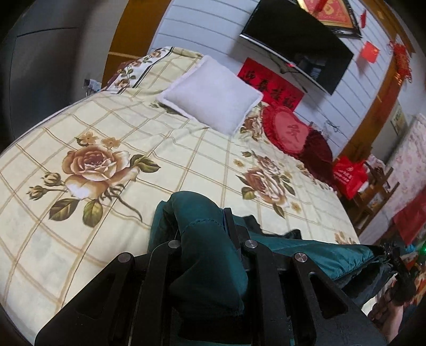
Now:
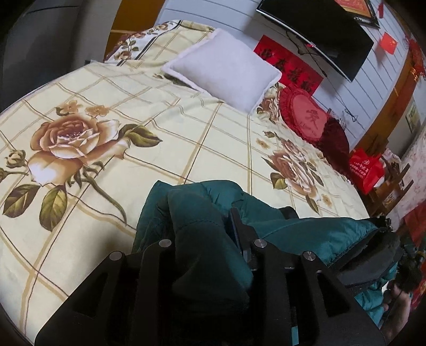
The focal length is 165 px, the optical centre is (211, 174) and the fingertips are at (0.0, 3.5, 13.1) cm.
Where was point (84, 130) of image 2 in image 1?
[104, 159]
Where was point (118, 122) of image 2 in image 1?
[128, 153]
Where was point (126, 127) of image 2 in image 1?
[135, 157]
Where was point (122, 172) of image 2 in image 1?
[136, 190]
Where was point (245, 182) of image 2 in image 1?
[220, 196]
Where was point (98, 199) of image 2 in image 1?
[123, 208]
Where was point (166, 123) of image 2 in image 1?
[162, 152]
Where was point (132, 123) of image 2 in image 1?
[138, 153]
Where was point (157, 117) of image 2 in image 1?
[156, 149]
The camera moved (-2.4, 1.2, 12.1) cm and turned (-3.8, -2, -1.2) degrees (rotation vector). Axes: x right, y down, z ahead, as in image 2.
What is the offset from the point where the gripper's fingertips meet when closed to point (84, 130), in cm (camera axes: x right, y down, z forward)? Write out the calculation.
Same point in image 1: (104, 159)
Lens distortion: too large to triangulate
Estimated depth ~ 19.8 cm
Right of the camera ~ -20.3 cm
Down from the camera ~ -7.0 cm
From the fingertips = (right, down, depth) - fingertips = (-20.3, -7.0, 19.8) - (0.0, 3.5, 13.1) = (-20.3, -10.5, 6.7) cm
Between the fingers? no
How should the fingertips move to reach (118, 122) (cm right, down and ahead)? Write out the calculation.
Same point in image 1: (128, 153)
Lens distortion: too large to triangulate
Estimated depth ~ 24.5 cm
Right of the camera ~ -16.3 cm
Down from the camera ~ -9.1 cm
From the fingertips = (right, down, depth) - fingertips = (-16.3, -9.1, 24.5) - (0.0, 3.5, 13.1) = (-16.3, -12.6, 11.4) cm
Between the fingers? no
